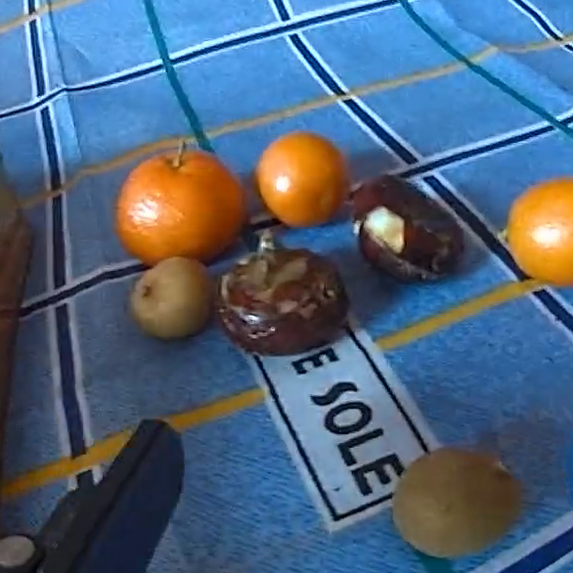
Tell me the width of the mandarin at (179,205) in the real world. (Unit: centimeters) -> About 5 centimeters.
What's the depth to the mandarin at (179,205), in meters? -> About 0.19 meters from the camera.
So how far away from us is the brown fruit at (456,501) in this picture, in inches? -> Its depth is about 5 inches.
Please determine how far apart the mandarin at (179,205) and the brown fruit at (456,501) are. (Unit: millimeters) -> The distance is about 131 millimeters.
